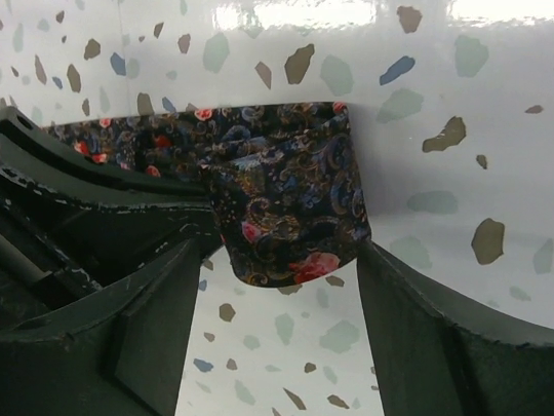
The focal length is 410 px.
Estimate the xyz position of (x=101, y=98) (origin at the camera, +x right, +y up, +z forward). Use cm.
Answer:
(-11.7, 7.3, 26.8)

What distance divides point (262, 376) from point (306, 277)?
0.14 meters

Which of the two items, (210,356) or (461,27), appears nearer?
(461,27)

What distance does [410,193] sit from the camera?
178 mm

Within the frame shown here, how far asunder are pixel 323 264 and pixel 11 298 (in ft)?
0.38

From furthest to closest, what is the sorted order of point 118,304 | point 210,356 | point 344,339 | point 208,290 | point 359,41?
point 210,356 → point 208,290 → point 344,339 → point 359,41 → point 118,304

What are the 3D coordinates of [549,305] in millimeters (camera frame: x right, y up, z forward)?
(110, -39, 161)

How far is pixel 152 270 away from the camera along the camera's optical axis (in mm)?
111

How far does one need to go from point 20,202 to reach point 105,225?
0.03 meters

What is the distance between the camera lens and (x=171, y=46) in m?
0.22

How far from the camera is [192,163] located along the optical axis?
23.0 cm

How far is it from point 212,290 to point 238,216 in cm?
13.3

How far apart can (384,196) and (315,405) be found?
14.5cm

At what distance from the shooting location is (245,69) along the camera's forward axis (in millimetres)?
203

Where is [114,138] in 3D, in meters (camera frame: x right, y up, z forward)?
(-0.105, 0.045, 0.259)

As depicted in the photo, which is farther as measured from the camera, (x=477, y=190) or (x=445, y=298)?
(x=477, y=190)

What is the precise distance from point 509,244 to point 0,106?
0.39 meters

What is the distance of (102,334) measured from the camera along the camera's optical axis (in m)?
0.07

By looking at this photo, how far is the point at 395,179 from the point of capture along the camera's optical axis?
0.588 feet

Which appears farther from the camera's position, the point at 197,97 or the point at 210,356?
the point at 210,356

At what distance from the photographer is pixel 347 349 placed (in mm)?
223

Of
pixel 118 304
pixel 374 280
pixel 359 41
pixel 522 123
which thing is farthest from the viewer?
pixel 359 41

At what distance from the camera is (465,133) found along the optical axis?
15.8 cm
